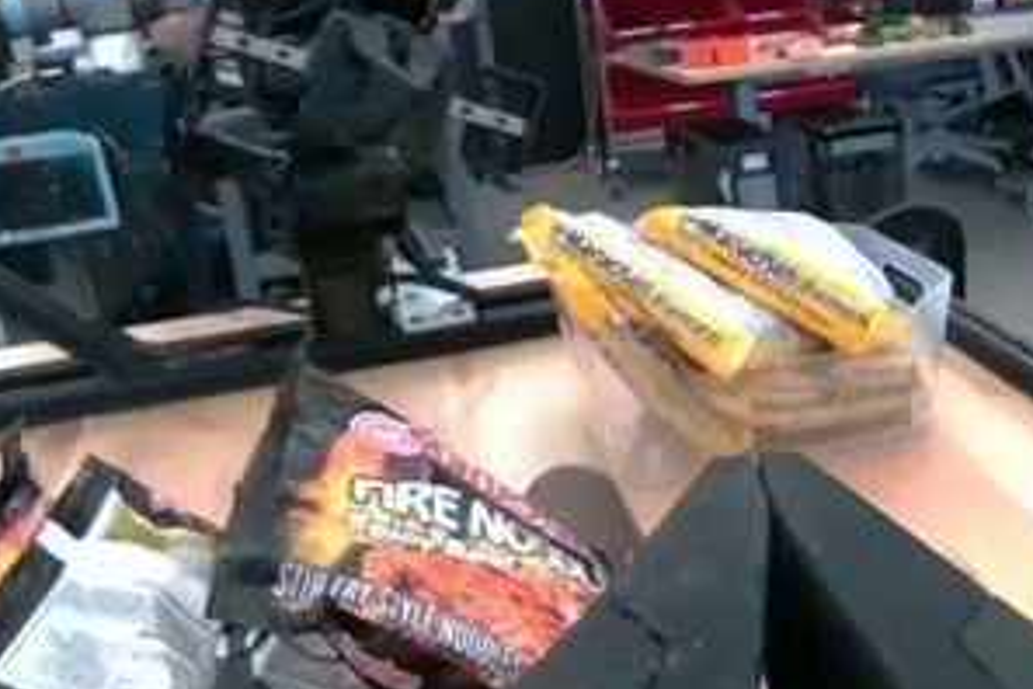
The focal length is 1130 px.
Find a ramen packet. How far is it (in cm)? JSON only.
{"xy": [50, 635], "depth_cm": 28.7}
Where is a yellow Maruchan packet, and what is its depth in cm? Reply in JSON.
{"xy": [784, 259], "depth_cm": 55.4}
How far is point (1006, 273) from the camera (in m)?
3.385
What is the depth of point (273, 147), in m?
0.726
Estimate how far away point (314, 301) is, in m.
0.755
